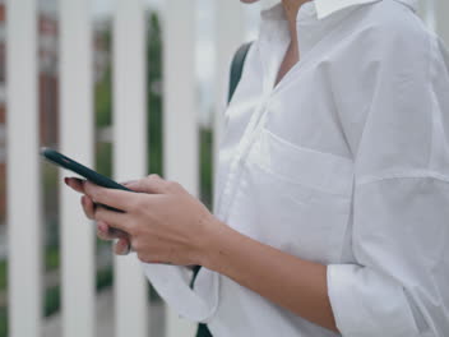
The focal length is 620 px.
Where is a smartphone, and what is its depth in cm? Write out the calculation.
Pixel: (80, 170)
Edge pixels: (41, 151), (132, 190)
Size in the image = √((132 - 41)² + (190 - 151)²) = 99 px
Real size ≈ 11.5 cm
Distance from the camera = focal length · real size / size in the image = 620 · 11.5 / 99 = 72.0 cm
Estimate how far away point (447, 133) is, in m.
0.693
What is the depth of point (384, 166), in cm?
67.3
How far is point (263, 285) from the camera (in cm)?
72.2
